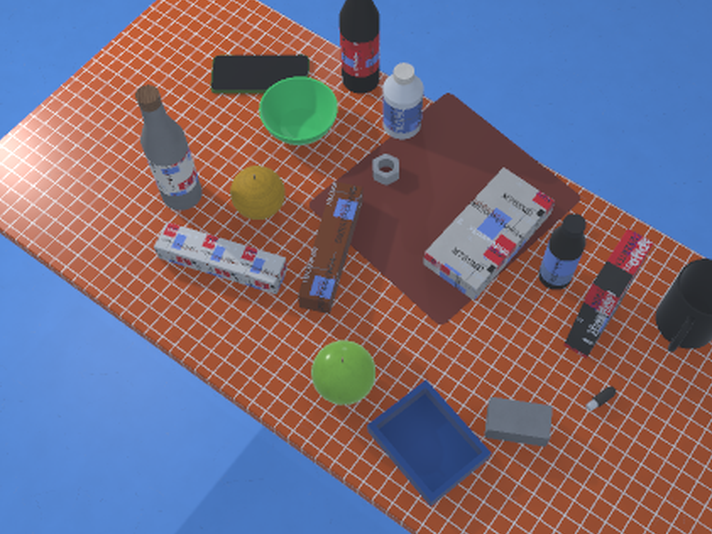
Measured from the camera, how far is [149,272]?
1.309m

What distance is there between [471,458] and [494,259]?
11.03 inches

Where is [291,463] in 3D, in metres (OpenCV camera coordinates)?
(-0.127, 0.390, 1.796)

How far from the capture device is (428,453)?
1171 mm

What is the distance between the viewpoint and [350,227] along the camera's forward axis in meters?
1.294

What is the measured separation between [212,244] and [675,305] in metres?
0.634

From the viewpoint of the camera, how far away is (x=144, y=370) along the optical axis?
1.896m

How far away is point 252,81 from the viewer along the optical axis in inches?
57.39

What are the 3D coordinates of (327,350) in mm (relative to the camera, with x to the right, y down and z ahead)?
(-37, 108, 1171)

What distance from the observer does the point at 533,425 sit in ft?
3.788

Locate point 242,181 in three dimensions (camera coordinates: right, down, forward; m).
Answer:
(-0.160, -0.120, 1.296)

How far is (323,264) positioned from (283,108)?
0.300 meters

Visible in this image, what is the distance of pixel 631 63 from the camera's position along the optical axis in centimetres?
225.6

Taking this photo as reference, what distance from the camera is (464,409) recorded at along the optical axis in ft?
3.942

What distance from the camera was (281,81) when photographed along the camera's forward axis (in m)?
1.407
